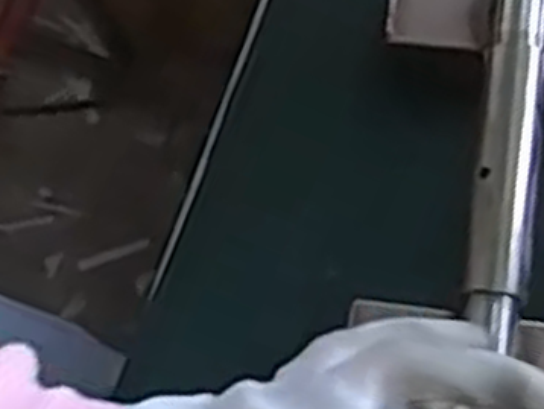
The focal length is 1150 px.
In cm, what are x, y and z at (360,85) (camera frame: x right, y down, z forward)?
(3.6, -4.8, 46.3)

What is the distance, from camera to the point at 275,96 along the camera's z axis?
1.566ft

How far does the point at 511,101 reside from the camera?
40.8cm

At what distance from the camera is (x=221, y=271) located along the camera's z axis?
496 millimetres

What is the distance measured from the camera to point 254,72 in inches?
19.08

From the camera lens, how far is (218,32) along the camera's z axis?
3.555ft

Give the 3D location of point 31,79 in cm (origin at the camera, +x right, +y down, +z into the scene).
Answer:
(-26.5, -13.8, 130.9)

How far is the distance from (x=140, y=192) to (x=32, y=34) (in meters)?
0.21

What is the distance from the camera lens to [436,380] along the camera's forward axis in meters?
0.28

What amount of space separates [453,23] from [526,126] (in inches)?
2.21

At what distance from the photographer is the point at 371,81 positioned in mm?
461

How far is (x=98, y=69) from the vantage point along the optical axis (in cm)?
125.9

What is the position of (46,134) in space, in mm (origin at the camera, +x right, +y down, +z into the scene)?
(-243, -76, 1281)

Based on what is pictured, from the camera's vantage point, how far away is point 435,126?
452 millimetres
